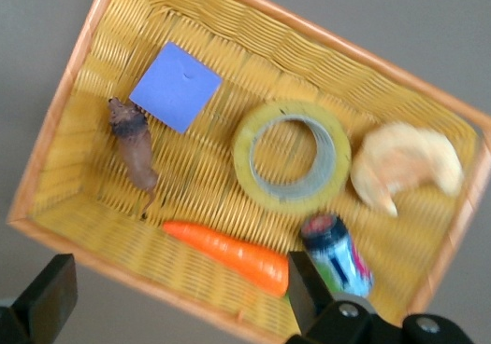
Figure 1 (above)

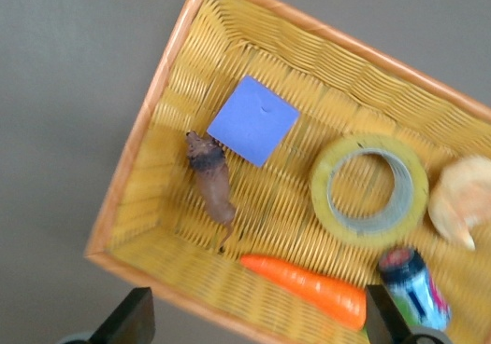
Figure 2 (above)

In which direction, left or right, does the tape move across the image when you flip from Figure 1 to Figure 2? right
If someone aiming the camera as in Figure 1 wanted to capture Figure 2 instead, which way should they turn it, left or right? left
